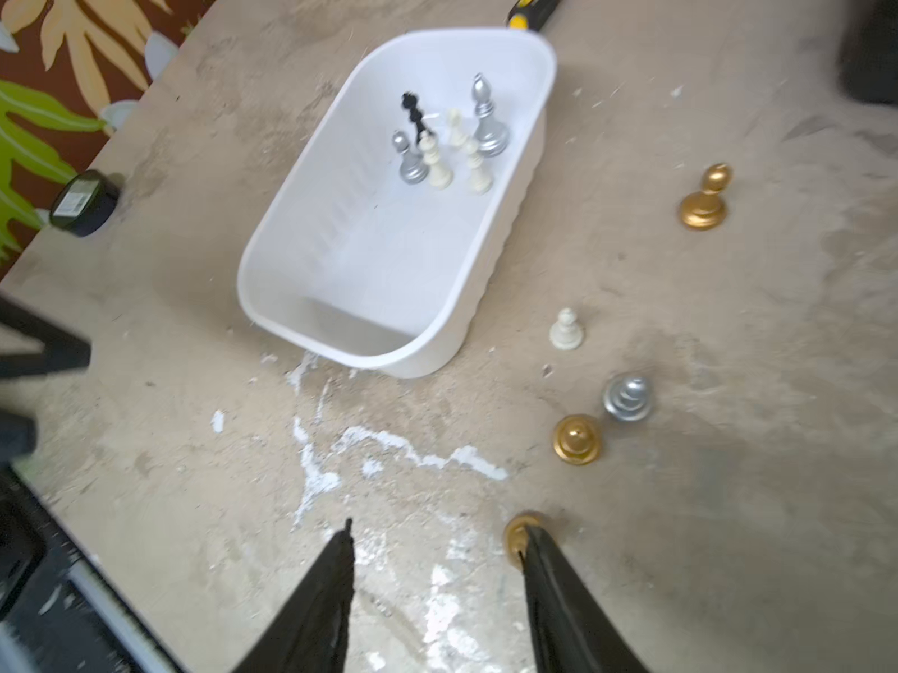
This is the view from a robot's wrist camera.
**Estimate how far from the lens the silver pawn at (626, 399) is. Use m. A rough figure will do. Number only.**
0.21

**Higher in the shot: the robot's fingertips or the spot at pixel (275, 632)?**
the robot's fingertips

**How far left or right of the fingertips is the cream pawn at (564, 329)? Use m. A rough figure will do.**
right: 0.07

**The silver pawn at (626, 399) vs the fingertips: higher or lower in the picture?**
higher

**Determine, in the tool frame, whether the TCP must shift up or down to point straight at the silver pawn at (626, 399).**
down

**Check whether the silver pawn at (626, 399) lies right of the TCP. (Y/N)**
Y

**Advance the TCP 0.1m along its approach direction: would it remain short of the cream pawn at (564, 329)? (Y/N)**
Y

